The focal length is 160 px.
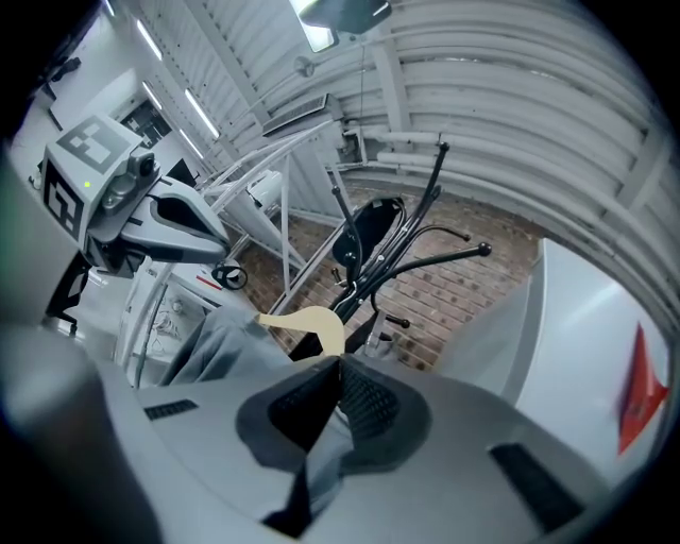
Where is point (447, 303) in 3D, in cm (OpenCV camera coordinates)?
(52.4, 16.1, 69.3)

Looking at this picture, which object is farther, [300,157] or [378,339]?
[300,157]

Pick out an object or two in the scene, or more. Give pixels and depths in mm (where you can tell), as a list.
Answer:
- coat rack [396, 260]: 357 mm
- hanger [308, 322]

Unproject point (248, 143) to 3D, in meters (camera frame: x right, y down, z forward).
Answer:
(-1.830, -2.505, 2.424)

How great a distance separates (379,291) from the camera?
2.768 ft

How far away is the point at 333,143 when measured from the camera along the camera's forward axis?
132.6cm

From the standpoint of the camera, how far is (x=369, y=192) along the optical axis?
1326 mm

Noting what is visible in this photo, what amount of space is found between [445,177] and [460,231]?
1.411 ft

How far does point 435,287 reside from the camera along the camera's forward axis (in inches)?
29.64

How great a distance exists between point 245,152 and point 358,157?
2.90m

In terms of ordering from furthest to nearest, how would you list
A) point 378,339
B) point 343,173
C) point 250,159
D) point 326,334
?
1. point 343,173
2. point 250,159
3. point 378,339
4. point 326,334

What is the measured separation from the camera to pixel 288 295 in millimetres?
863

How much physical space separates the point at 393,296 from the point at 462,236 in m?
0.48

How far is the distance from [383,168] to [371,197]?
45.5 cm

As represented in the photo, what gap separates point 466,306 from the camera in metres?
0.65

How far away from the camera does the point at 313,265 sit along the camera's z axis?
3.125ft

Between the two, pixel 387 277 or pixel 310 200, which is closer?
pixel 387 277

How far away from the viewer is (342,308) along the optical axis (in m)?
0.33
